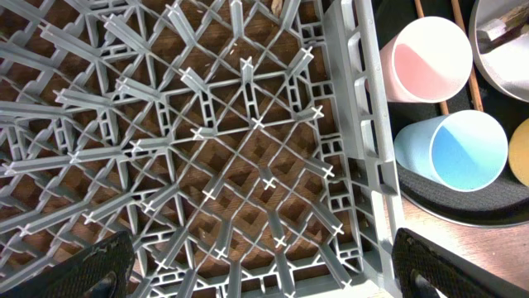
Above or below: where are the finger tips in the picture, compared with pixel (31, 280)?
above
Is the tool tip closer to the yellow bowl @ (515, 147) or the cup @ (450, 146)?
cup
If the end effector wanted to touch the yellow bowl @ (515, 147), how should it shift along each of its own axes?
right: 30.6 cm, down: 6.9 cm, forward: 22.2 cm
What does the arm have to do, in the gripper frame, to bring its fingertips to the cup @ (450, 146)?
right: 20.8 cm, down: 5.5 cm, forward: 19.8 cm
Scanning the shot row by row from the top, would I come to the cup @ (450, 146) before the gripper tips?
yes
